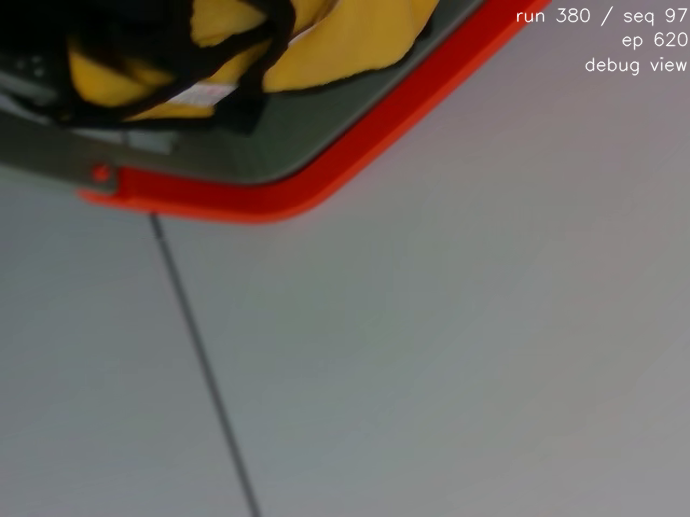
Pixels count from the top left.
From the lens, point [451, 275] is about 0.348 metres away.
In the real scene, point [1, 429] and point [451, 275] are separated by 0.313 metres, point to point.
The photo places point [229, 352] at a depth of 0.398 metres.
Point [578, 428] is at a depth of 0.301 metres.
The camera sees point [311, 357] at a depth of 0.374 metres.
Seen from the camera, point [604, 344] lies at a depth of 0.305 metres.
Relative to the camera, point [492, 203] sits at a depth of 0.347 metres.
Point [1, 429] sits 0.434 metres from the camera.
